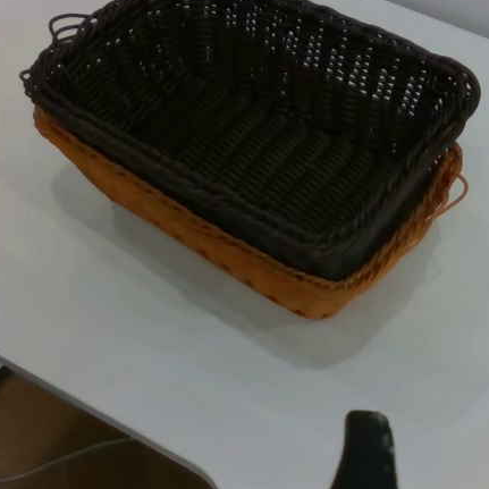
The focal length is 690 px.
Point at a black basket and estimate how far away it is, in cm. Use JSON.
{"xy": [292, 121], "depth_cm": 63.0}
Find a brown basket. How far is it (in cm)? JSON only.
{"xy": [312, 297], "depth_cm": 47.1}
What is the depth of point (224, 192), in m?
0.44
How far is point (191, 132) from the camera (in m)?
0.62
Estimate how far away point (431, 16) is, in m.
0.82
